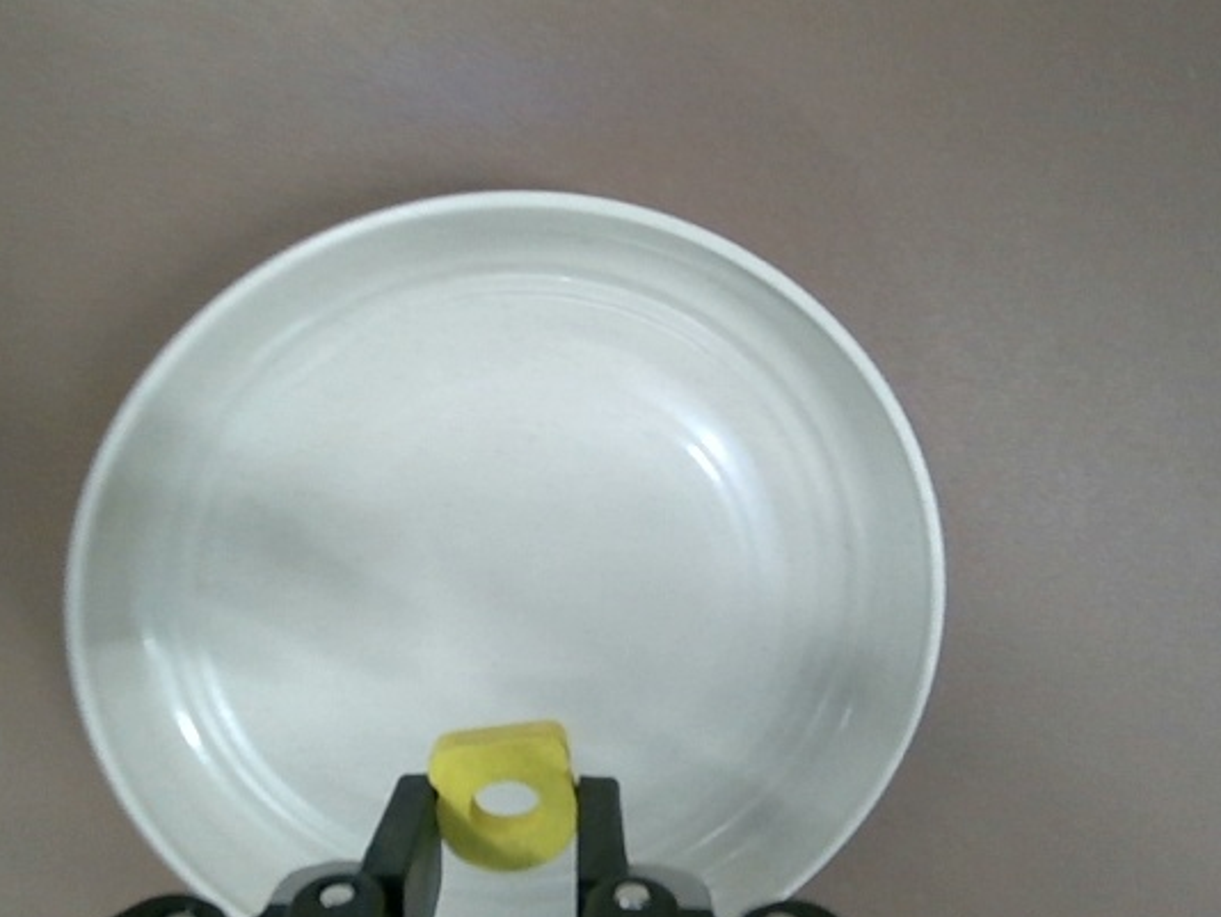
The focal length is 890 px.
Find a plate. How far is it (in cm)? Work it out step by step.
Position in the image: (501, 456)
Edge pixels: (72, 554), (941, 558)
Apparent span = sqrt((941 - 72)^2 + (558 - 554)^2) = 869 px
Real span ≈ 19.2 cm
Distance from the camera = focal length * real span / apparent span = 890 * 19.2 / 869 = 19.7 cm
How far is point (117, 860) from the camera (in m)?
0.234
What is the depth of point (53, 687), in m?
0.219
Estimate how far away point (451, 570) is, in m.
0.216
